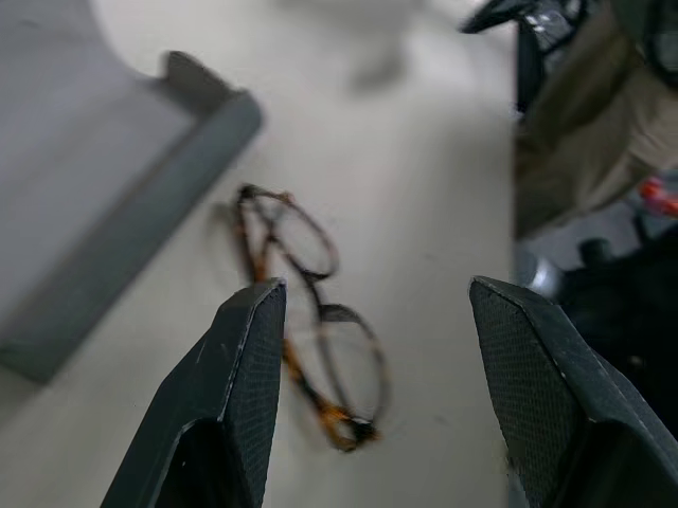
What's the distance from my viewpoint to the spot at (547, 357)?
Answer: Around 6.6 cm.
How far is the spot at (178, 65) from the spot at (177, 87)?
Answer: Around 1.2 cm.
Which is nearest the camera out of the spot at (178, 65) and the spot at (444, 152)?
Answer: The spot at (178, 65).
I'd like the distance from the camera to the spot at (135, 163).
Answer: Around 19.4 cm.
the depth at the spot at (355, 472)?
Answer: Around 16.6 cm.
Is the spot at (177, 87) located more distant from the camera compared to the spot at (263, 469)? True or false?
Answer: True.
